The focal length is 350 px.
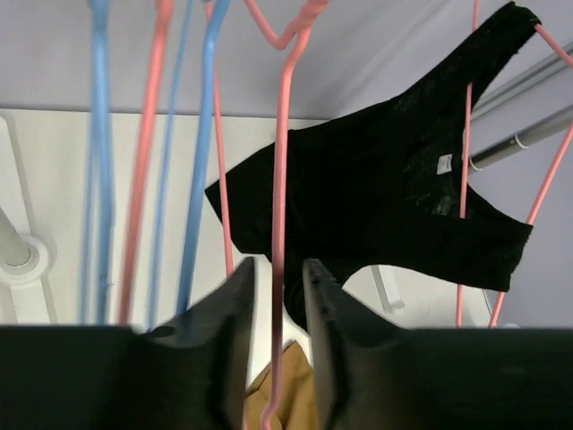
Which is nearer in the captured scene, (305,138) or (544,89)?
(305,138)

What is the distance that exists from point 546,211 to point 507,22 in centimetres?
51.0

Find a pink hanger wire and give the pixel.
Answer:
[281,161]

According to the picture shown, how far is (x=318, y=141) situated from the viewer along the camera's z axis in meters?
0.62

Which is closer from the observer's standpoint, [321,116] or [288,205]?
[288,205]

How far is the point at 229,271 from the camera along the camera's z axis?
1.692 ft

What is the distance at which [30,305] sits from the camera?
0.39 m

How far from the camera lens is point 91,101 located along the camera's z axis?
0.47 metres

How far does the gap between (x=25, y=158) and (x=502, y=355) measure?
0.55 m

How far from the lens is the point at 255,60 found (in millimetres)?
478

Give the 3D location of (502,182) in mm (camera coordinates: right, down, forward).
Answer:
(487, -82, 784)

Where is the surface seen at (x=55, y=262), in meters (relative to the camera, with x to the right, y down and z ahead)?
(-0.288, 0.054, 0.429)

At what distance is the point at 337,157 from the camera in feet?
1.94

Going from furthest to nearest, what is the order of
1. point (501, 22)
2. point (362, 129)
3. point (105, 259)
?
point (362, 129), point (105, 259), point (501, 22)

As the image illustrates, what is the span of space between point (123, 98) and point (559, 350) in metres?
0.56

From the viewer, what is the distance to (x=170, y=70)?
0.45 meters

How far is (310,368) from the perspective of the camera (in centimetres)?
5.2

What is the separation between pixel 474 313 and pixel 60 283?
0.75 meters
